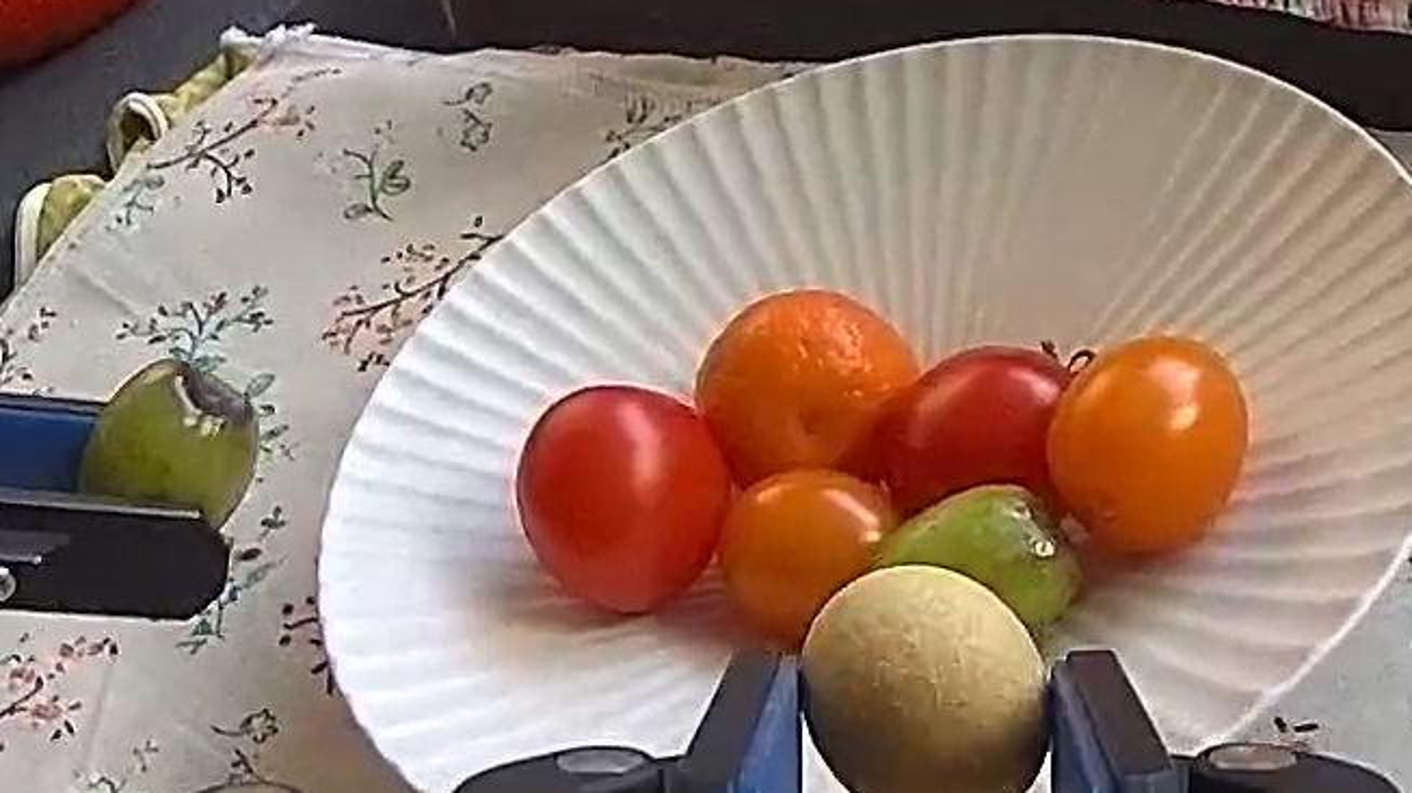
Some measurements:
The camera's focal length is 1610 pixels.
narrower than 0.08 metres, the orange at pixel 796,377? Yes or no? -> yes
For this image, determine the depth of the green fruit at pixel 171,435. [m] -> The camera is 0.233 metres from the green fruit at pixel 171,435.
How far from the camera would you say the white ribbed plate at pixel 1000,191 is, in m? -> It's roughly 0.347 metres from the lens.
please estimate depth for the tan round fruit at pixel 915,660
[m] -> It's roughly 0.141 metres from the lens.
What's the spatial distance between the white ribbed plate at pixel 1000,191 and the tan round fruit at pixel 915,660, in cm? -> 21.4 centimetres
